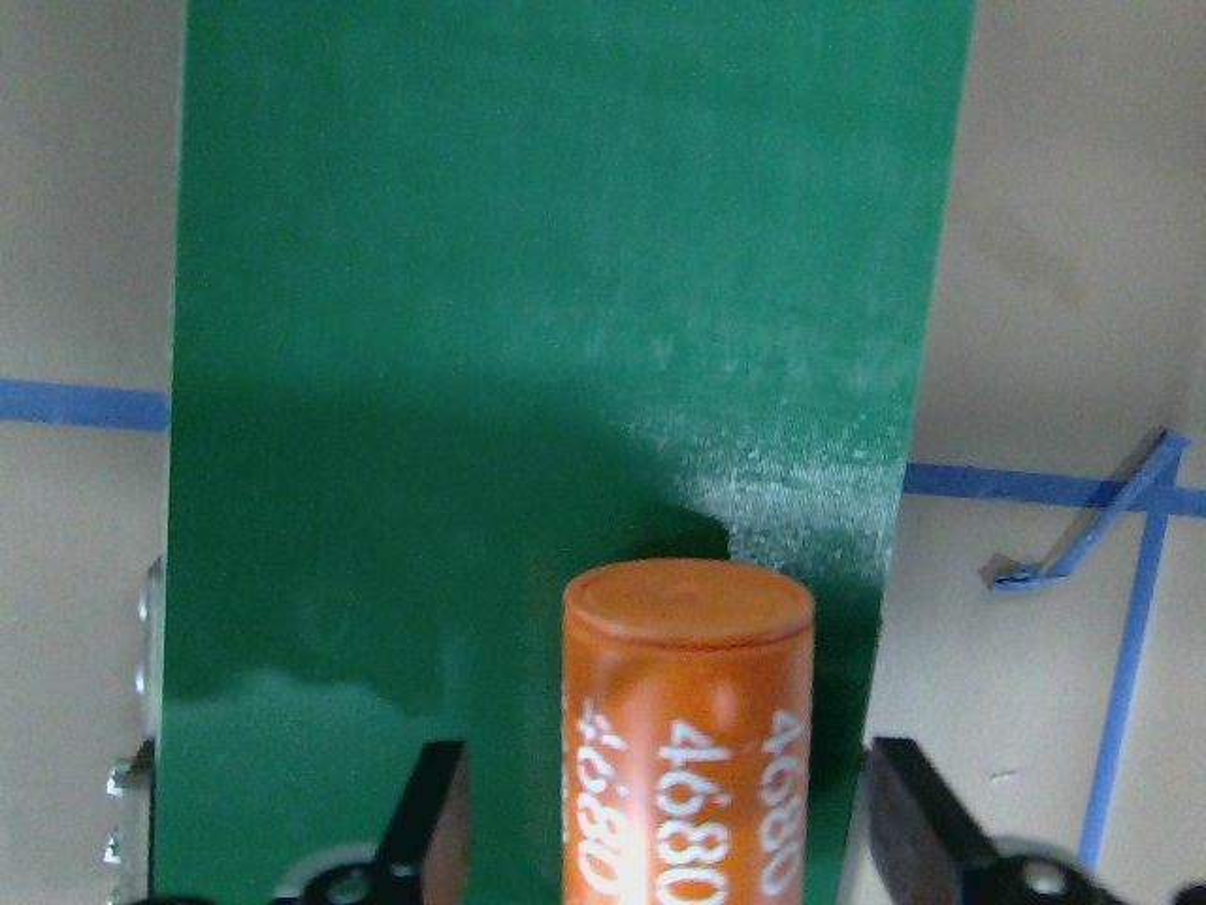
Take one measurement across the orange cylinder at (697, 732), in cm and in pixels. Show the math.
Real size ≈ 4.3 cm
Opposite edges: (564, 732), (807, 732)
Apparent size = 807 − 564 = 243 px
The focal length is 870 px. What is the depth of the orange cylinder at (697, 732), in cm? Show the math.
Depth = focal length × real size / apparent size = 870 × 4.3 / 243 = 15.4 cm
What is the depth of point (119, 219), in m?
0.214
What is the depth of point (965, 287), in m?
0.275
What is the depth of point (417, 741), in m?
0.177
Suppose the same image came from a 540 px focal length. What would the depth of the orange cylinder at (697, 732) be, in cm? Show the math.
Depth = focal length × real size / apparent size = 540 × 4.3 / 243 = 9.6 cm
